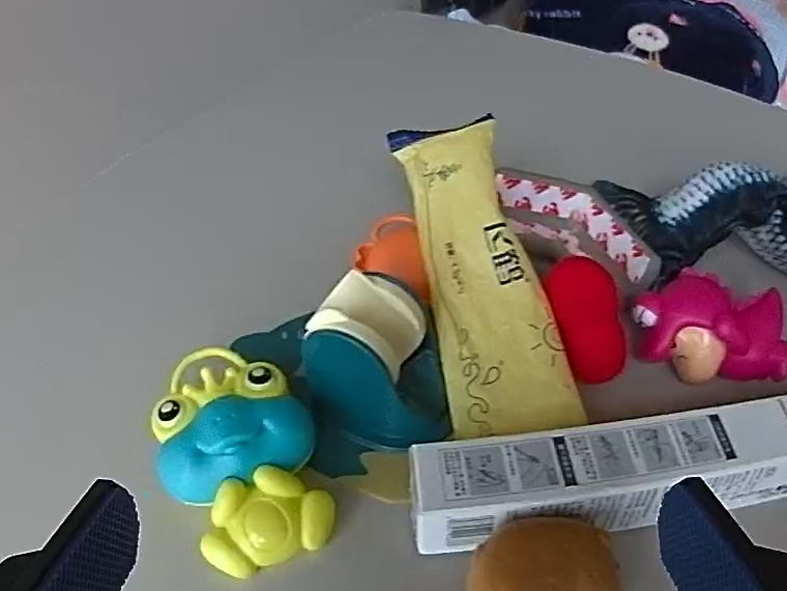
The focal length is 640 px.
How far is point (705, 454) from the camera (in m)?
0.187
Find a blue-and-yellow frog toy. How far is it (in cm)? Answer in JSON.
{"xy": [233, 442], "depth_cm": 19.7}
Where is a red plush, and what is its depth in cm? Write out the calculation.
Location: (591, 315)
Edges: (569, 254), (611, 380)
Size in pixels = sqrt((611 - 569)^2 + (380 - 254)^2) = 133 px
True size: about 4.9 cm
Distance from the camera = focal length * true size / size in pixels = 640 * 4.9 / 133 = 23.6 cm
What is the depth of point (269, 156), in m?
0.377
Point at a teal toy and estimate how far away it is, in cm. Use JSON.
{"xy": [368, 377], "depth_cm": 21.0}
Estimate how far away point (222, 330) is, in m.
0.274
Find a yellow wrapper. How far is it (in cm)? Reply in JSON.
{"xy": [491, 284], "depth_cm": 23.4}
